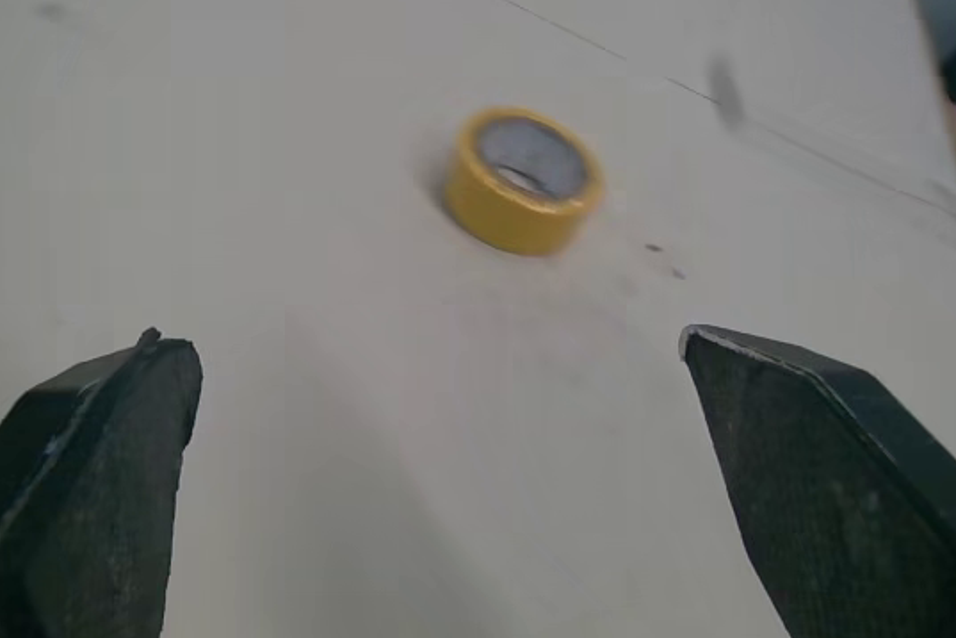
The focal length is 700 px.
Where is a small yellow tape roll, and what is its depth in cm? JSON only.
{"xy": [524, 186], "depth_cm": 20.7}
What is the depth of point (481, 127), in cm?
21.2
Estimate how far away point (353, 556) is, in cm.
13.4
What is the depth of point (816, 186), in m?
0.290
